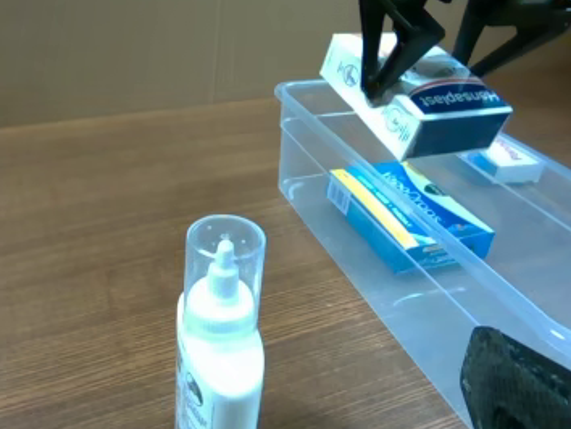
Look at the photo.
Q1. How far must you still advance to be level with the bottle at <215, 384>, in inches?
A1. 2.4 in.

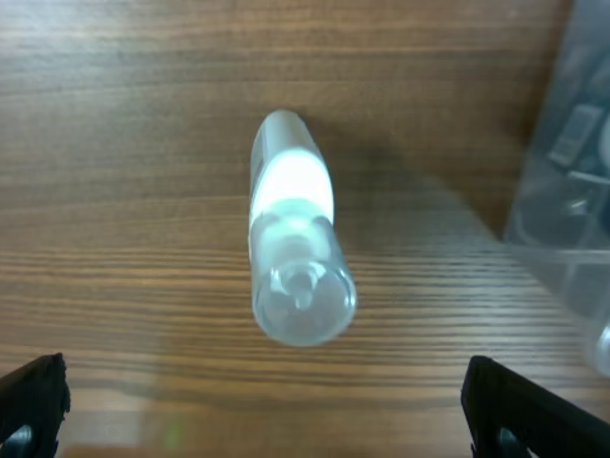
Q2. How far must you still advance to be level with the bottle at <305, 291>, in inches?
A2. 1.0 in.

